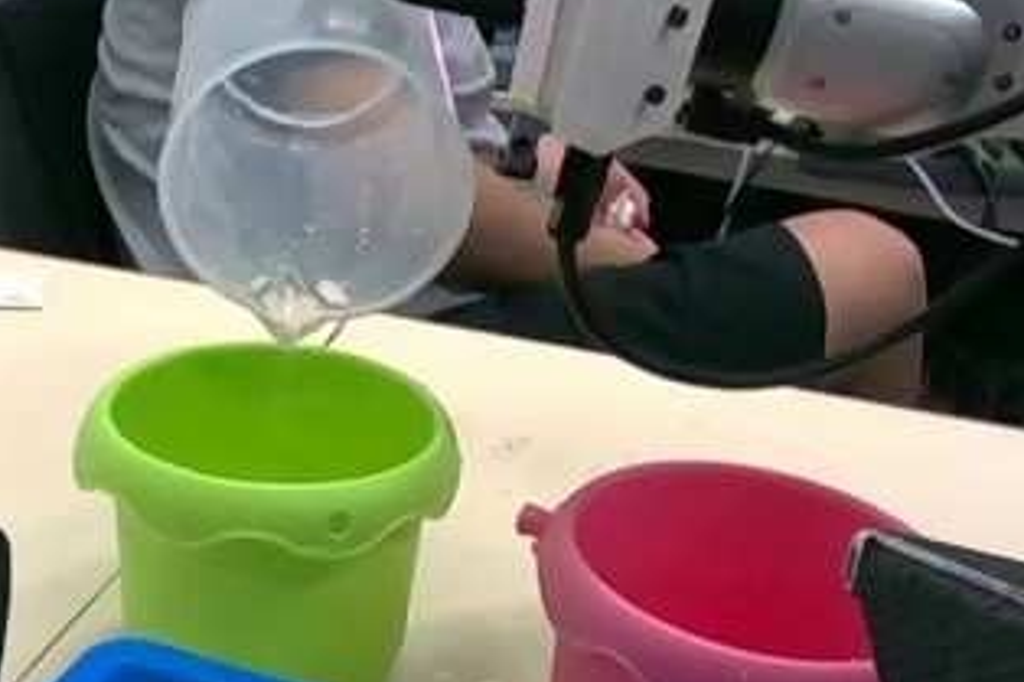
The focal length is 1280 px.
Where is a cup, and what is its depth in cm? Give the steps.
Pixel: (317, 135)
Edges: (181, 68), (455, 244)
Apparent size = √((455 - 181)² + (244 - 68)²) = 326 px
Actual size ≈ 10.7 cm
Distance = focal length × actual size / apparent size = 1280 × 10.7 / 326 = 42.0 cm
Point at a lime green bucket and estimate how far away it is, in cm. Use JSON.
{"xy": [269, 500], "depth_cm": 36.0}
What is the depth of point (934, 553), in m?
0.09
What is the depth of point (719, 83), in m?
0.35
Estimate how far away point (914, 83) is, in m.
0.34
